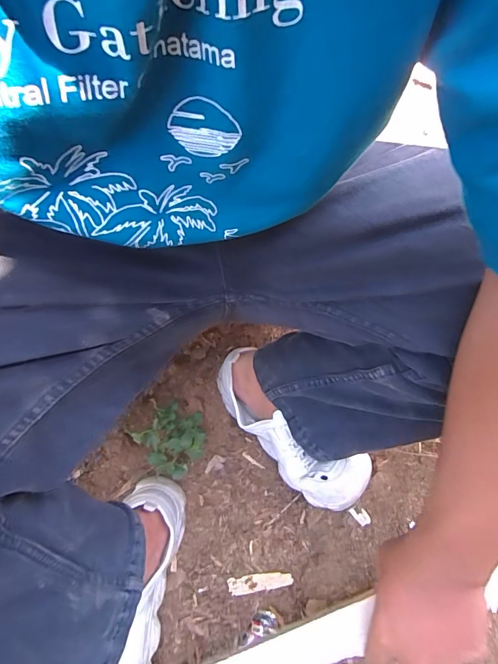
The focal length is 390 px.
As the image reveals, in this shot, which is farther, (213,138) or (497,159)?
(213,138)

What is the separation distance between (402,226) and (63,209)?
0.758ft

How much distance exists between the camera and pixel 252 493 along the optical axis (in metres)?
0.575

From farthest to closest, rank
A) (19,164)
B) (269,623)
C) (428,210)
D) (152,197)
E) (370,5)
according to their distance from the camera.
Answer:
(269,623) > (428,210) > (152,197) > (19,164) > (370,5)

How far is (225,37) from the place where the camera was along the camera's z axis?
16.0 centimetres

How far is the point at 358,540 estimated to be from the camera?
1.572 feet

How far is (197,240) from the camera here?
26.1cm

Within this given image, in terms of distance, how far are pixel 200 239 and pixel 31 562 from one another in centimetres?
27.4

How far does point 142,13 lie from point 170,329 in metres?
0.217

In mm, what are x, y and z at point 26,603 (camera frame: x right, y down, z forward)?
(-181, 222, 321)

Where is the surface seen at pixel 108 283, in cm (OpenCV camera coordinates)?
(-10.2, -3.5, 28.3)

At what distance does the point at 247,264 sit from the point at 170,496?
383 millimetres

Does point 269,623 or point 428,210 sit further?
point 269,623

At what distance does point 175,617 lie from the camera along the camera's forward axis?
1.800 ft

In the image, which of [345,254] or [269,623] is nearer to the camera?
[345,254]

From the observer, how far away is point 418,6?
140mm

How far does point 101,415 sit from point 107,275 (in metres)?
0.110

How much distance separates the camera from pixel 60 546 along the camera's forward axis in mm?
325

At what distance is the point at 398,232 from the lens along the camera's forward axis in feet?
0.947

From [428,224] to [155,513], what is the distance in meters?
0.480

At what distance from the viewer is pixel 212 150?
0.211 metres

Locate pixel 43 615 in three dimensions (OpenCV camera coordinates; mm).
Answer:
(-172, 238, 330)

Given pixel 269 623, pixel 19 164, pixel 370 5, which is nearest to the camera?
pixel 370 5
